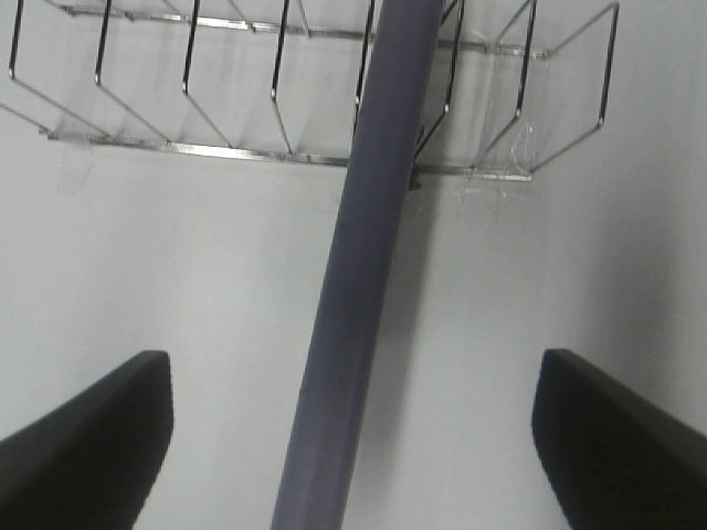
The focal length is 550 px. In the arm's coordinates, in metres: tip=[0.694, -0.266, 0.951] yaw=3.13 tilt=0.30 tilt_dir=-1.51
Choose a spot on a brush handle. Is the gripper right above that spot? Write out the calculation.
Brush handle: pixel (365, 265)
Going straight down, the gripper lands at: (353, 300)
Gap right in the picture ≈ 0.005 m
Gap up in the picture ≈ 0.015 m
Picture right, in the arm's axes = (cos(yaw), sin(yaw)) = (cos(3.13), sin(3.13)) = (-1.000, 0.012)
Picture up, in the arm's axes = (-sin(yaw), cos(yaw)) = (-0.012, -1.000)
Move = gap right × picture right + gap up × picture up = 0.005 × (-1.000, 0.012) + 0.015 × (-0.012, -1.000) = (-0.005, -0.015) m
Target = tip + move = (0.694, -0.266) + (-0.005, -0.015) = (0.689, -0.281) m
Distance to move = √((-0.005)² + (-0.015)²) = 0.016 m
Lined up (within 0.02 m)? 0.016 < 0.02, so yes
